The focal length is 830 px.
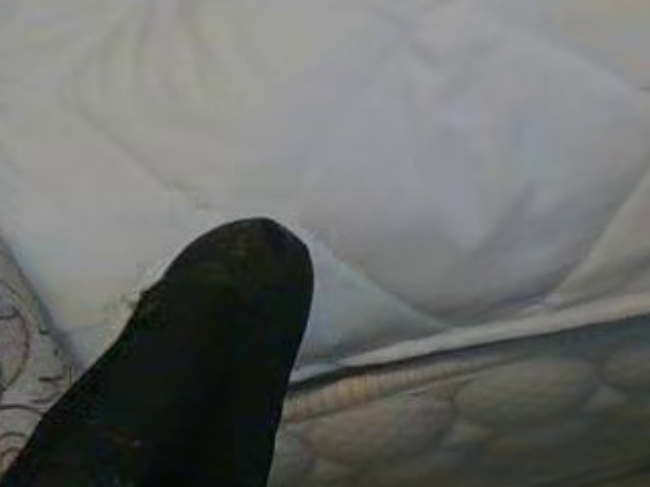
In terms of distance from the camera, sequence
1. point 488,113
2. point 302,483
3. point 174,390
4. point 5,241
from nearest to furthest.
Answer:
point 174,390, point 488,113, point 5,241, point 302,483

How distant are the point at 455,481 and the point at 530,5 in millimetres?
266

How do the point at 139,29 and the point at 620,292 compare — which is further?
the point at 139,29

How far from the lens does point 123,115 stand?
0.370 meters

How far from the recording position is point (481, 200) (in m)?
0.316

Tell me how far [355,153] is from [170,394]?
0.872ft

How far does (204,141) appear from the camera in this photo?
350 mm

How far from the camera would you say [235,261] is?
89 millimetres

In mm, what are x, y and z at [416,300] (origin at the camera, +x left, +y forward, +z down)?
(-37, 330, 23)

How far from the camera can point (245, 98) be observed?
1.153ft

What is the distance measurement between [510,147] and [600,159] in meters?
0.035

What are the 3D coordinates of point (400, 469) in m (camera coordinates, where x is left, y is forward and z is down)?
(-0.040, 0.435, 0.117)

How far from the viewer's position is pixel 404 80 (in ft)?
1.081

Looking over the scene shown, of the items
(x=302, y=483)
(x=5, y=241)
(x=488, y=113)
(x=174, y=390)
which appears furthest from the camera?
(x=302, y=483)

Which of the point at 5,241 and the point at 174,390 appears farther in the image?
the point at 5,241

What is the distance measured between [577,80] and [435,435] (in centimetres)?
18.9

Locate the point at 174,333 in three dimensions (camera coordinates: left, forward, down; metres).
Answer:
(0.013, 0.076, 0.008)

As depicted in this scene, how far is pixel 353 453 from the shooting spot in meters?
0.413

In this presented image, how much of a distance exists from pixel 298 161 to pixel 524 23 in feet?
0.348

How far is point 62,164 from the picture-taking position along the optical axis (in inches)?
14.57

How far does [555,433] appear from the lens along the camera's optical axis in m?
0.421

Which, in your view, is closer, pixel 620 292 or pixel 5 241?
pixel 620 292

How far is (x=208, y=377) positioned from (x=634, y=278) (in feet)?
0.904
